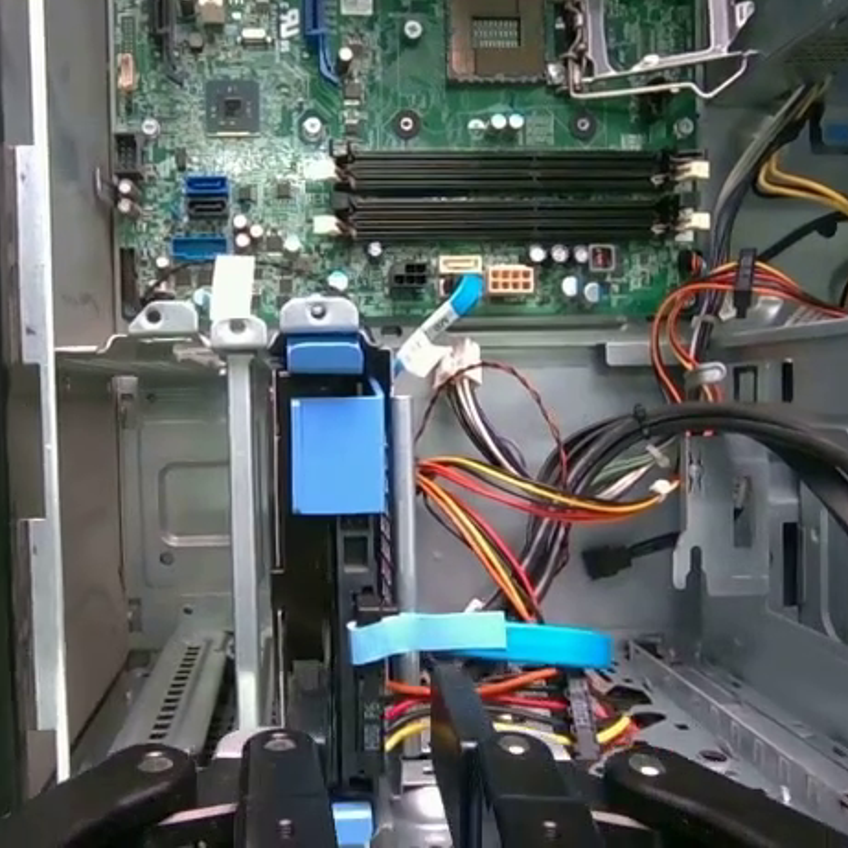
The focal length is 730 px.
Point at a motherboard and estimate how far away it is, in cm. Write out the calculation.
Position in the image: (368, 129)
Endpoints: (114, 144), (694, 144)
Span in pixels = 694 - 114 = 580 px
True span ~ 24.1 cm
Depth = focal length * true span / span in pixels = 730 * 24.1 / 580 = 30.3 cm
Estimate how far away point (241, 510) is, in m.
0.165
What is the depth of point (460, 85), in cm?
30.1
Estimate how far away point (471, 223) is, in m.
0.297
